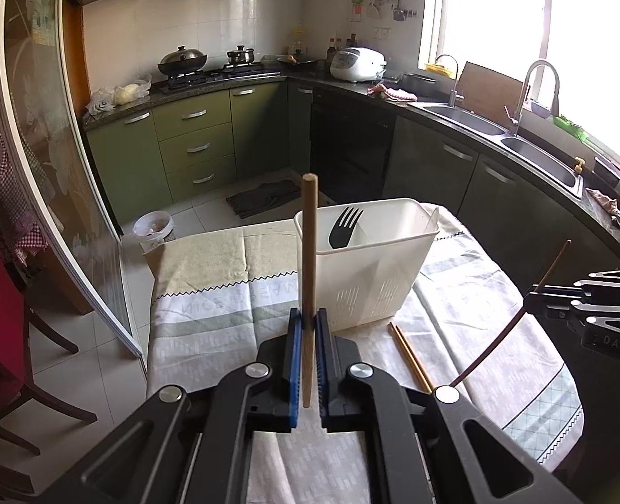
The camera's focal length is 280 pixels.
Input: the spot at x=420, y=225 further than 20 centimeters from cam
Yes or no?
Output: yes
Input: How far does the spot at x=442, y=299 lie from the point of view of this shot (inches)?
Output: The spot at x=442, y=299 lies at roughly 15.5 inches from the camera.
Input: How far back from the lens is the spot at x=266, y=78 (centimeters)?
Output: The estimated depth of the spot at x=266, y=78 from the camera is 143.9 centimeters.
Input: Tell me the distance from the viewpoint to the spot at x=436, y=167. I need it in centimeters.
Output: The camera is separated from the spot at x=436, y=167 by 98.0 centimeters.
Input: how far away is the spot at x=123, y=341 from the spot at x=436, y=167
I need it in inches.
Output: The actual distance between the spot at x=436, y=167 and the spot at x=123, y=341 is close to 55.9 inches.
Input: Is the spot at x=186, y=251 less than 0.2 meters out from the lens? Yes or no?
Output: no
